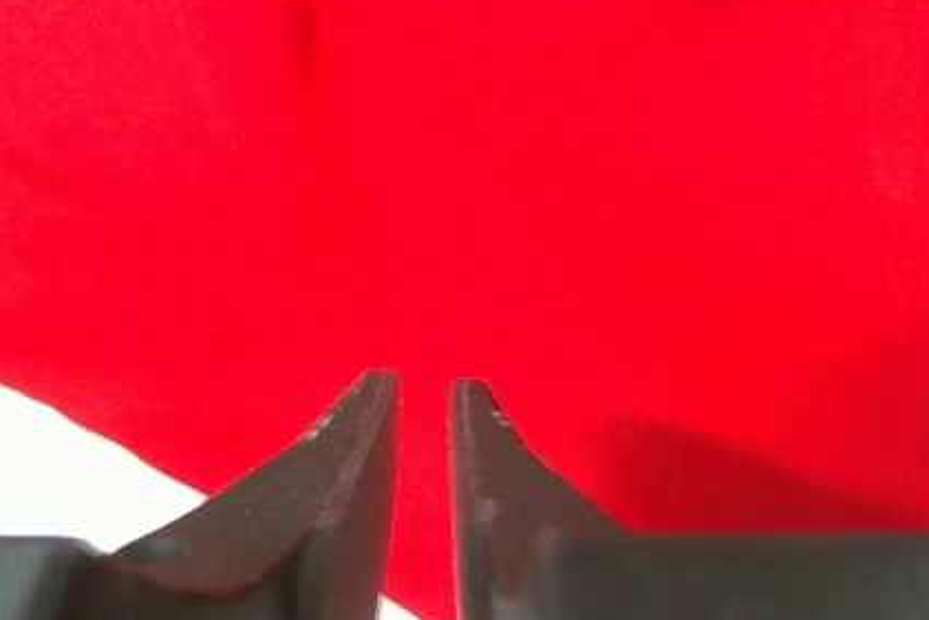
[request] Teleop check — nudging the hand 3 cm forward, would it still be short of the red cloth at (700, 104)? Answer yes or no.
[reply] Yes
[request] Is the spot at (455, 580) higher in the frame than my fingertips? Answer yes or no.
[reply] No.
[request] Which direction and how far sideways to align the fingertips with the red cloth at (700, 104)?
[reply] Maybe 5.9 cm right.
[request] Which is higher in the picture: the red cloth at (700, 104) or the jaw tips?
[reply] The red cloth at (700, 104) is higher in the picture.
